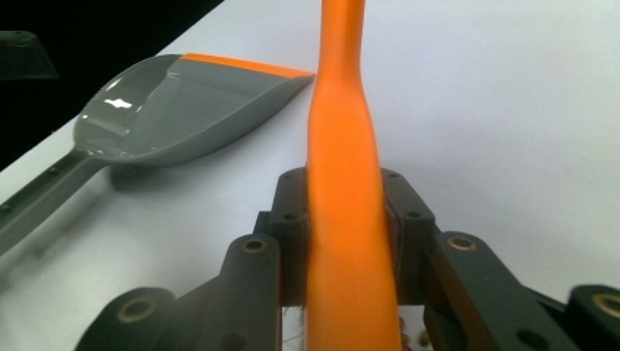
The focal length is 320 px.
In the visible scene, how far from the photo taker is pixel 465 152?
16.4 centimetres

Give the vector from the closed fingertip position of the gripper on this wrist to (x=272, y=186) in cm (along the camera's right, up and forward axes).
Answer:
(-3.1, 0.2, 8.1)

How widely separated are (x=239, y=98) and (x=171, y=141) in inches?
2.53

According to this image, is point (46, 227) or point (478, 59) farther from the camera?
point (46, 227)

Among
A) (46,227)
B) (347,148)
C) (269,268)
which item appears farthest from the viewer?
(46,227)

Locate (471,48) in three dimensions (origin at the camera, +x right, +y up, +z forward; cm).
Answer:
(10.9, 8.5, 21.2)

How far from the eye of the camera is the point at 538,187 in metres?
0.141

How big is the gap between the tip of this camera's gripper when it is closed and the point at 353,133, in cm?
3.4

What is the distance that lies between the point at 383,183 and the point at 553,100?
0.138 meters

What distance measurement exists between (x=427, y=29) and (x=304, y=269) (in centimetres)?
23.0

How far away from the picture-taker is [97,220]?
0.745 feet

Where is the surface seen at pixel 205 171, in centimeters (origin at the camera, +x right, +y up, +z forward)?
(-7.2, 0.3, 22.2)

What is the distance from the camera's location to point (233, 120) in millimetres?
214

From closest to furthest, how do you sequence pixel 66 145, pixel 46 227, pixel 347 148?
pixel 347 148 < pixel 46 227 < pixel 66 145

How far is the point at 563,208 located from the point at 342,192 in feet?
0.365

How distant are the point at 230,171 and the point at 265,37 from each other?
17.3cm

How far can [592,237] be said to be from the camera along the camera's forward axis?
0.123m

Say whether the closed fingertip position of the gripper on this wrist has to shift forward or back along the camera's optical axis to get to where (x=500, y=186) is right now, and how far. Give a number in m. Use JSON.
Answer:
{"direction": "forward", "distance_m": 0.035}

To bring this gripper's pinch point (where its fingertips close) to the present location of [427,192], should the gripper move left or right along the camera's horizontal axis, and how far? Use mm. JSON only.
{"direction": "right", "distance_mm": 50}

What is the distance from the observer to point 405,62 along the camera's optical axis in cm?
22.5

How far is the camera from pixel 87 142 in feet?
0.757

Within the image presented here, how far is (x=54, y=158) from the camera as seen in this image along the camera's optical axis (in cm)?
30.3

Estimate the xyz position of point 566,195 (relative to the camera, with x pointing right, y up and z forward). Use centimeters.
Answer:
(11.1, -0.8, 13.6)

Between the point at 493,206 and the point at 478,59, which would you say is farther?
the point at 478,59

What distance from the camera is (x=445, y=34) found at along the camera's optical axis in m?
0.230

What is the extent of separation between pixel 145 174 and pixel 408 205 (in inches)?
8.67

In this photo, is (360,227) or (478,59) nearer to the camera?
(360,227)
